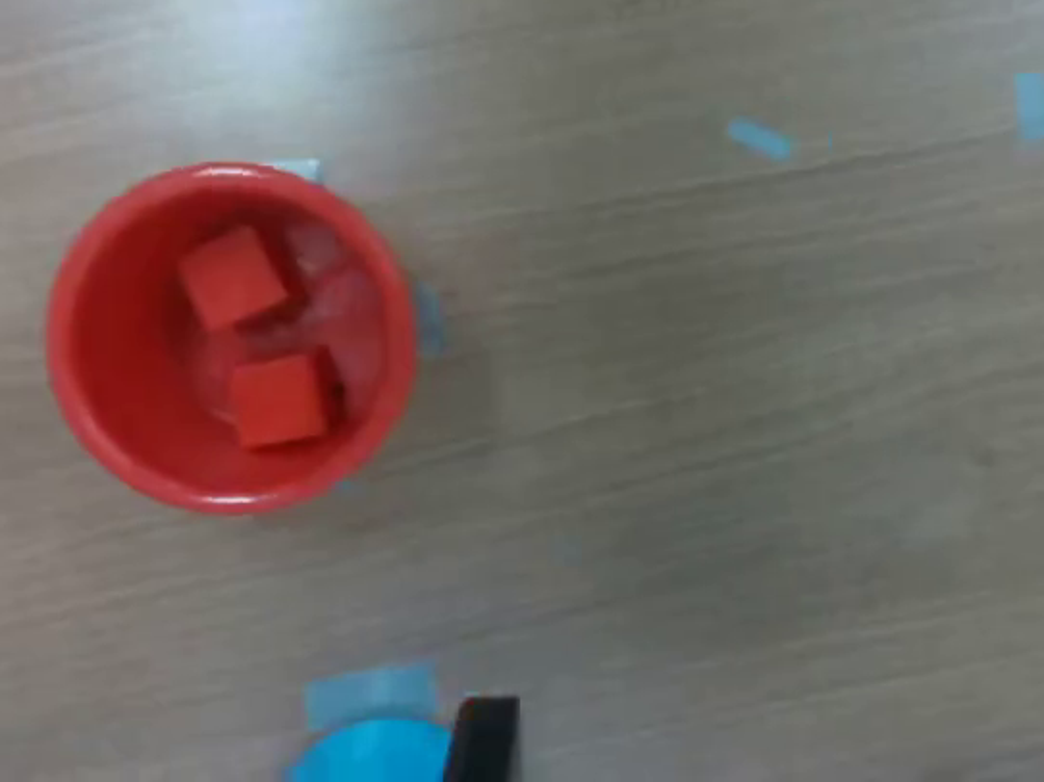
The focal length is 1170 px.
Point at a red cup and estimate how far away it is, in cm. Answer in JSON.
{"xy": [139, 372], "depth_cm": 34.8}
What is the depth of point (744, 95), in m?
0.392
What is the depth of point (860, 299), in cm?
40.3
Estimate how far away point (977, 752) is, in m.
0.428
